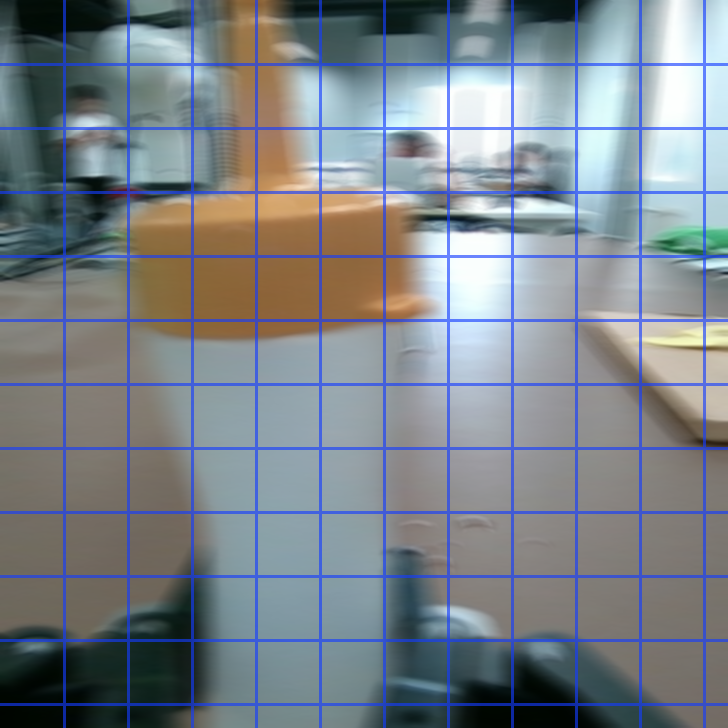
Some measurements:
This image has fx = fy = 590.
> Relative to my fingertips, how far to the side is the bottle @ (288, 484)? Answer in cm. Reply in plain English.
Best guess: 0.1 cm to the left.
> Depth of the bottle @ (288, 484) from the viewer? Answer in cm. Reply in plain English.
The camera is 10.6 cm from the bottle @ (288, 484).
